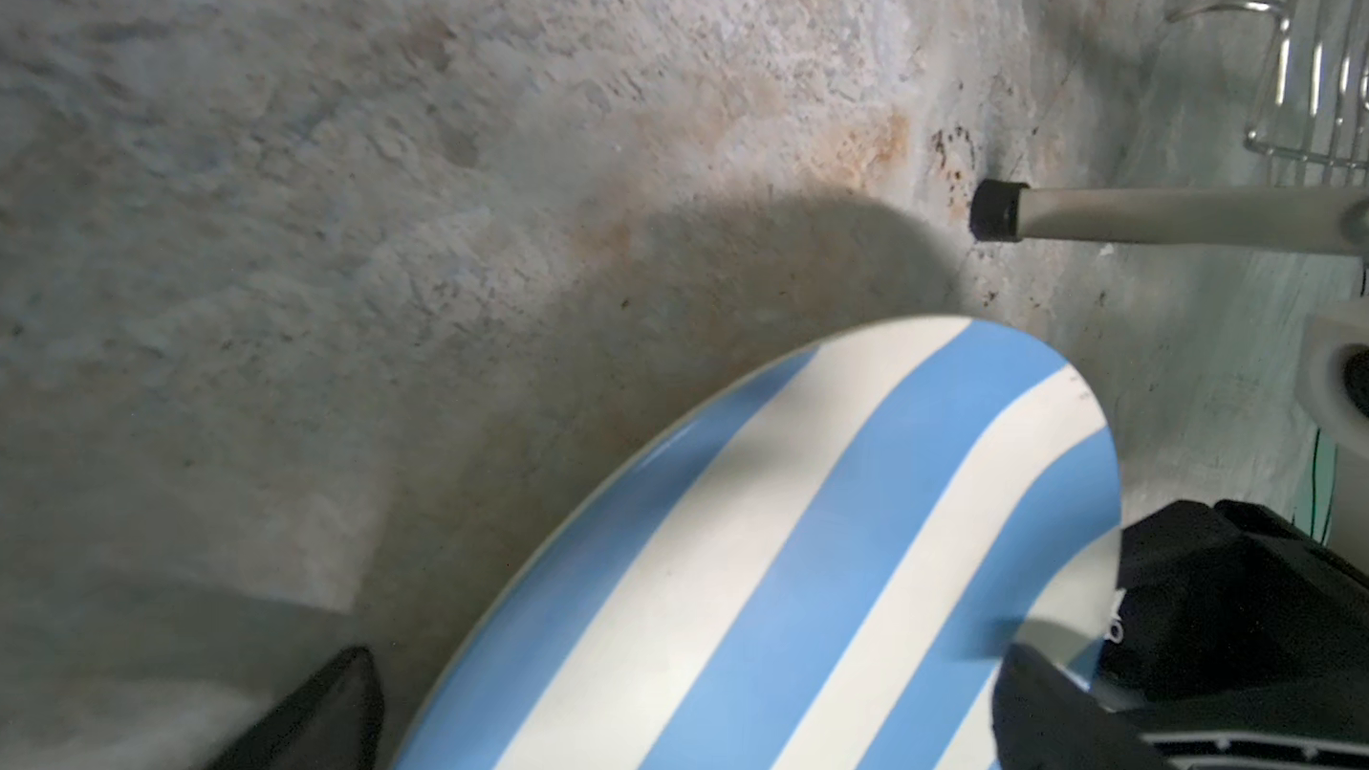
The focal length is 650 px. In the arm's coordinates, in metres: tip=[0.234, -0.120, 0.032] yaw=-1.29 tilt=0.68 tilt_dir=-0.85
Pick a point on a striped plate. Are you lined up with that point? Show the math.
Striped plate: pixel (719, 684)
Spot straight below the gripper: (620, 614)
Gap right in the picture ~ 0.022 m
Gap up in the picture ~ -0.023 m
Picture right, in the arm's axes = (cos(yaw), sin(yaw)) = (cos(-1.29), sin(-1.29)) = (0.277, -0.961)
Picture up, in the arm's axes = (-sin(yaw), cos(yaw)) = (0.961, 0.277)
Move = gap right * picture right + gap up * picture up = 0.022 * (0.277, -0.961) + (-0.023) * (0.961, 0.277) = (-0.016, -0.028) m
Target = tip + move = (0.234, -0.120) + (-0.016, -0.028) = (0.218, -0.148) m
Length of the move = sqrt((-0.016)**2 + (-0.028)**2) = 0.032 m
Lined up (within 0.02 m)? 0.032 >= 0.02, so no
